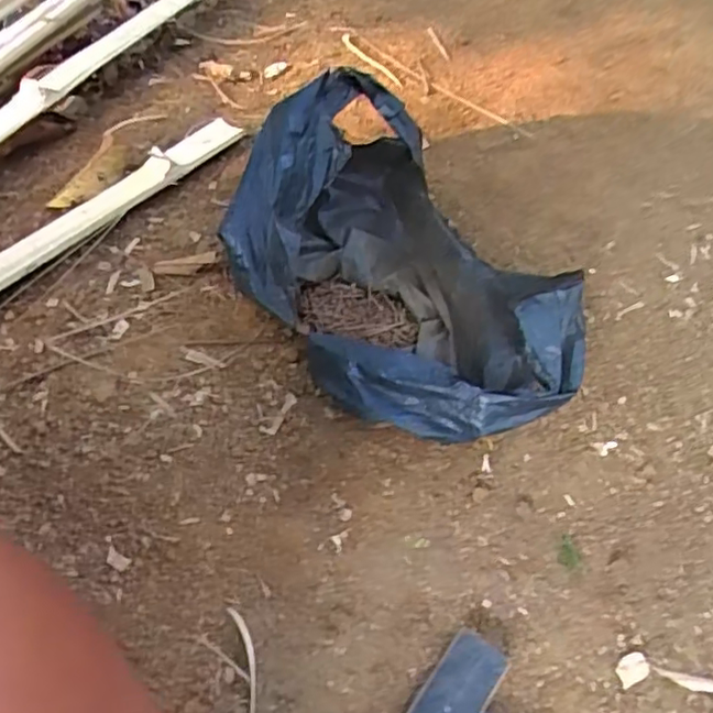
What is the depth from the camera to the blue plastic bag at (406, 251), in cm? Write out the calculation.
Edge pixels: (263, 124), (561, 406)
Actual span across the view ≈ 30.8 cm
Span in pixels = √((561 − 263)² + (406 − 124)²) = 410 px
Focal length ≈ 700 px
Depth = focal length × actual span ÷ span in pixels = 700 × 30.8 ÷ 410 = 52.6 cm
